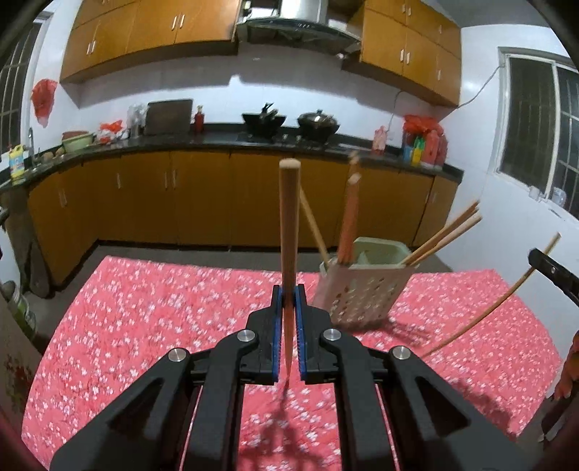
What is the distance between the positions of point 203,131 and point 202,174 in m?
0.585

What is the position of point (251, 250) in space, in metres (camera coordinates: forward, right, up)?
(1.624, -0.275, -0.111)

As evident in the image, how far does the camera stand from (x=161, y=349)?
0.254 meters

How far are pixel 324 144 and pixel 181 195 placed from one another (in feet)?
3.438

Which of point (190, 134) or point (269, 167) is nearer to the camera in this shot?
point (269, 167)

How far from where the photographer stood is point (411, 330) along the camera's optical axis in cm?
34.5

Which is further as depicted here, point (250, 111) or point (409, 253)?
point (250, 111)

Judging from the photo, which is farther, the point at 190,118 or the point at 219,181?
the point at 190,118

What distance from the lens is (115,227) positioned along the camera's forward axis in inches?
50.99

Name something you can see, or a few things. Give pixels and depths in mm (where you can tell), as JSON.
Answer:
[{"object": "wooden chopstick", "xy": [288, 232]}, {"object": "pale perforated utensil holder", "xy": [362, 290], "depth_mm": 289}, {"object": "dark kitchen counter", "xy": [203, 145], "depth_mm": 1170}]

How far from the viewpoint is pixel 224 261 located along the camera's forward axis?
146.6cm

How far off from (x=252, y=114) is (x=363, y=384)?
152.4 centimetres

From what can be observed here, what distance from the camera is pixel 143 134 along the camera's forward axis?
1457 millimetres

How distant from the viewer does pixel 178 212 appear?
4.404 ft

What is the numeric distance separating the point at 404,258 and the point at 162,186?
1.390m

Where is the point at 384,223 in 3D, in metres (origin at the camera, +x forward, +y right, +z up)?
(1.645, 0.748, 0.094)

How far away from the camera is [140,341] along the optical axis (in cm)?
25.2

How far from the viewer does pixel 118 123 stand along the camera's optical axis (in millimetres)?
1339
